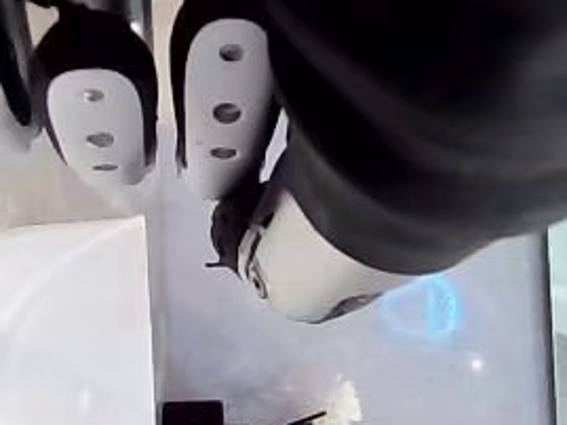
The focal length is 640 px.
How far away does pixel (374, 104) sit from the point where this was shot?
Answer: About 6.3 cm.
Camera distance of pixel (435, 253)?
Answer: About 8.2 cm.
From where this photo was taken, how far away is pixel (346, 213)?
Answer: About 7.9 cm.
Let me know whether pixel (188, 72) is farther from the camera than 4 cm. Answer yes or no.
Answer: Yes.
